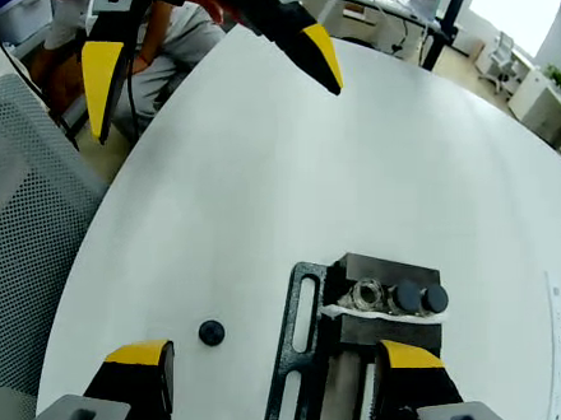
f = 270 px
Prompt: What margin of depth does point (74,215) have over point (296,339)? A rough figure will do. Use a full sentence.
Response: Point (74,215) is farther from the camera than point (296,339) by 3 cm.

Prompt: What margin of depth does point (365,222) have over the vise @ (296,377)? A rough figure will do. Use a full sentence.
Response: Point (365,222) is farther from the camera than the vise @ (296,377) by 8 cm.

Prompt: What margin of depth does point (473,218) have over point (362,411)? A rough figure will do. Use a full sentence.
Response: Point (473,218) is farther from the camera than point (362,411) by 14 cm.

Prompt: What margin of depth does point (168,17) have over point (133,5)? A rough figure will do. Use a full sentence.
Response: Point (168,17) is farther from the camera than point (133,5) by 67 cm.

Prompt: Along the viewing direction, how far away is the stopper @ (211,331)? A rough figure will do. Use a full sentence.
Response: Along the camera's viewing axis, the stopper @ (211,331) is 17 cm out.

Prompt: What distance separates the stopper @ (211,331) from point (362,411)? A rough figure will do. Use a full sentence.
Response: The segment joining the stopper @ (211,331) and point (362,411) has a length of 12 cm.

